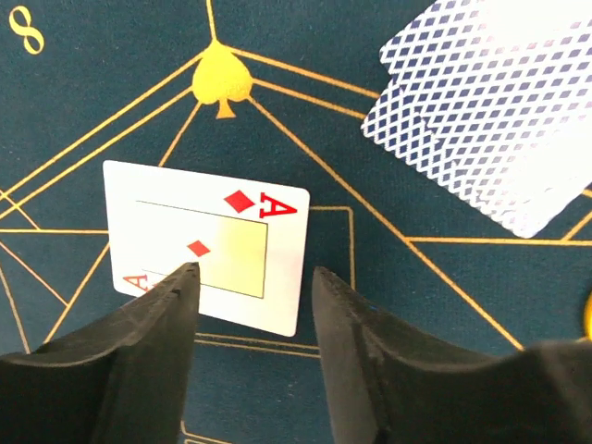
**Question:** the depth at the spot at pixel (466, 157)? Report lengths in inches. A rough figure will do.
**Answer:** Roughly 5 inches.

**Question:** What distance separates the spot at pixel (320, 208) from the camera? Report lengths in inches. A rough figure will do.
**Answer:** Roughly 6 inches.

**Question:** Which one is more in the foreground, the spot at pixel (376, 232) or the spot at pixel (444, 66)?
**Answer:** The spot at pixel (444, 66).

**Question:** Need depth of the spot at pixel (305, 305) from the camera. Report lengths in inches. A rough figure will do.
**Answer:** Roughly 6 inches.

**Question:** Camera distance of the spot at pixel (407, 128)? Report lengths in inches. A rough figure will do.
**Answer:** Roughly 5 inches.

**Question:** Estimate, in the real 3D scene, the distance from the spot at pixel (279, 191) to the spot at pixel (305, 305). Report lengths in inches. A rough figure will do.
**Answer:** Roughly 2 inches.

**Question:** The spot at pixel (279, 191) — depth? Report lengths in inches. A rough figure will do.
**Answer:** Roughly 6 inches.

